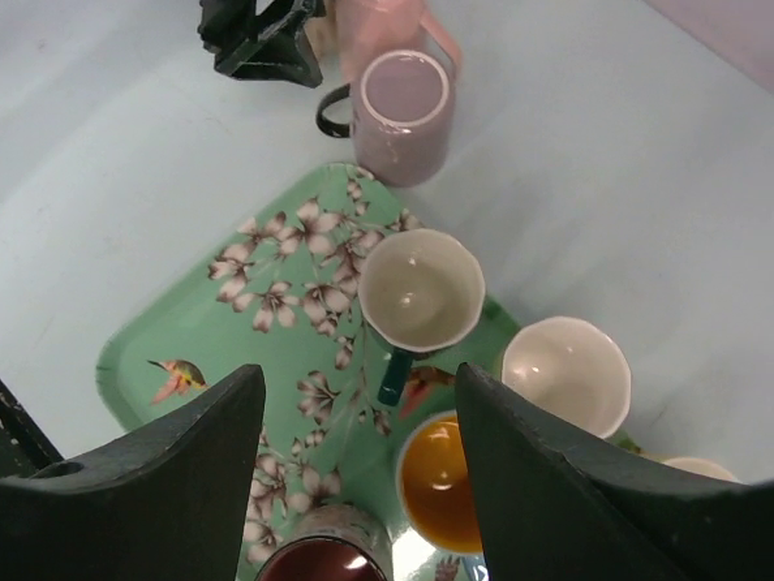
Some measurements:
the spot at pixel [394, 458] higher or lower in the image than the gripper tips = lower
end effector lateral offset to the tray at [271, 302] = 8.0 cm to the left
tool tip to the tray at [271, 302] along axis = 21.5 cm
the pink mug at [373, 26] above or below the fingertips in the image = above
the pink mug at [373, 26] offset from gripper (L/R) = 1.0 cm to the right
